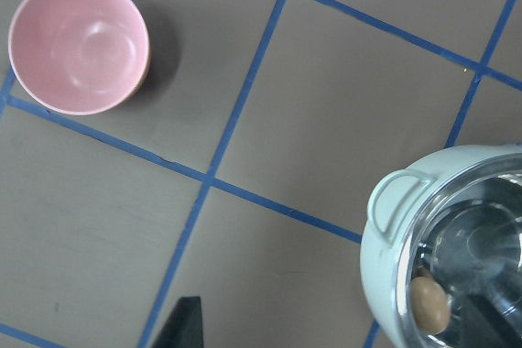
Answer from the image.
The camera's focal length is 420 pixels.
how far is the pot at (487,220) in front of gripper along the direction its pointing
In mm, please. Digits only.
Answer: 296
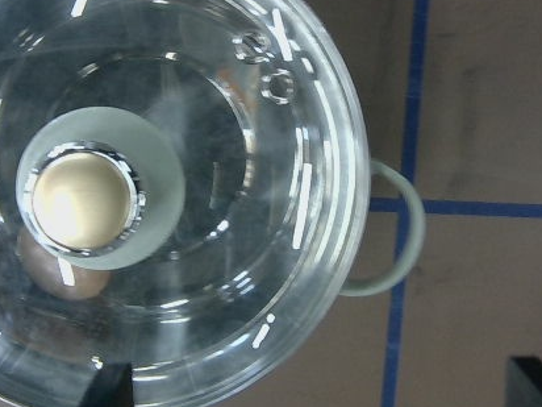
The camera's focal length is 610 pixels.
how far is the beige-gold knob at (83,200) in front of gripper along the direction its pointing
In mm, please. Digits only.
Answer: 60
